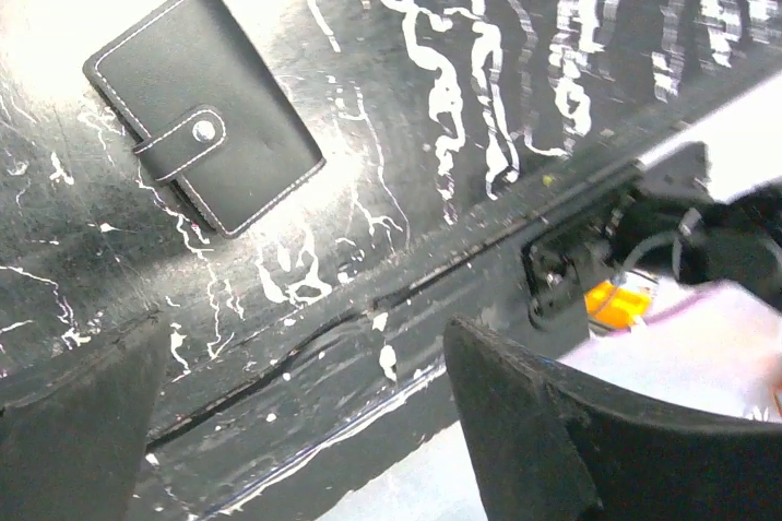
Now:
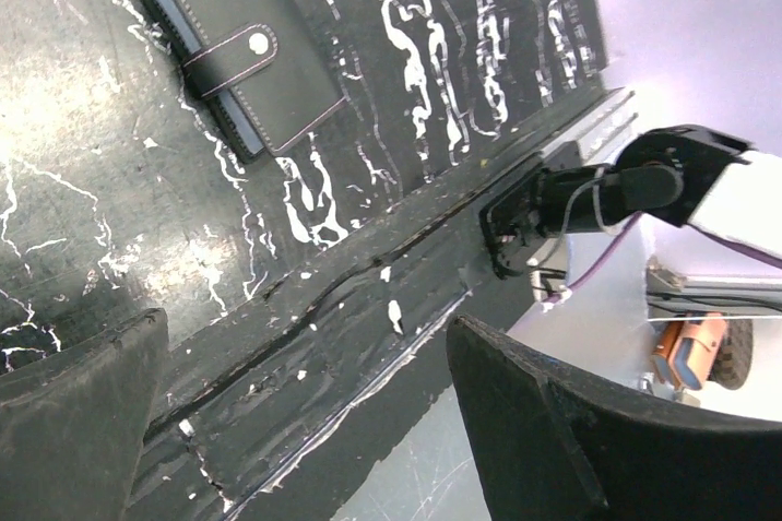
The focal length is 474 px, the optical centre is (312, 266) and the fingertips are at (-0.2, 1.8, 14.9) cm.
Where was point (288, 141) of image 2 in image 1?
[247, 221]
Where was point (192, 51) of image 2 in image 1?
[139, 140]
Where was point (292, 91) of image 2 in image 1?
[250, 168]
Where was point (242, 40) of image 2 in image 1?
[184, 131]
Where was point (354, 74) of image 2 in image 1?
[355, 115]
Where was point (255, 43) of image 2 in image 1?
[199, 131]
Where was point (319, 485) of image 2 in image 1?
[282, 509]
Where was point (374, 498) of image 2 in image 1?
[345, 519]
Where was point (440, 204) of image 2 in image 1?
[474, 235]
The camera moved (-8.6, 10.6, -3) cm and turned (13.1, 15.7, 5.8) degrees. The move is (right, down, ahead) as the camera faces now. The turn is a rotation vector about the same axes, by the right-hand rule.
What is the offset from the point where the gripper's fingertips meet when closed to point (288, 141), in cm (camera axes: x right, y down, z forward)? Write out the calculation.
Same point in image 1: (247, 221)
Lens distortion: small
With the camera's turn undone = (247, 221) rotated by (-13.1, -15.7, -5.8) degrees = (106, 346)
Parallax in y = 346 - 141 = 205 px
Pixels from centre = 346 - 266 = 80 px
Depth = (focal length · move down - pixels from centre · move ahead) / parallax = (474 · 10.6 - 80 · (-3)) / 205 = (5024.4 - (-240)) / 205 = 5264.4 / 205 = 25.7 cm
Right of the camera = (x - centre x) · depth / focal length = (288 - 312) · 25.7 / 474 = -1.3 cm
Down from the camera = (y - centre y) · depth / focal length = (141 - 266) · 25.7 / 474 = -6.8 cm
From the fingertips = (right, down, depth) - fingertips = (-1.3, -6.8, 25.7) - (-0.2, 1.8, 14.9) = (-1.1, -8.6, 10.8) cm
Is that point where the fingertips would close? no
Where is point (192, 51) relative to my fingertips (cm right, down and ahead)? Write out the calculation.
Same point in image 1: (139, 140)
Lens distortion: small
With the camera's turn undone = (139, 140) rotated by (-13.1, -15.7, -5.8) degrees = (-29, 268)
Parallax in x = -29 - 192 = -221 px
Pixels from centre = -29 - 312 = -341 px
Depth = (focal length · move right - pixels from centre · move ahead) / parallax = (474 · (-8.6) - (-341) · (-3)) / (-221) = (-4076.4 - 1023) / (-221) = -5099.4 / (-221) = 23.1 cm
Right of the camera = (x - centre x) · depth / focal length = (192 - 312) · 23.1 / 474 = -5.8 cm
Down from the camera = (y - centre y) · depth / focal length = (51 - 266) · 23.1 / 474 = -10.5 cm
From the fingertips = (right, down, depth) - fingertips = (-5.8, -10.5, 23.1) - (-0.2, 1.8, 14.9) = (-5.6, -12.3, 8.2) cm
Is that point where the fingertips would close? no
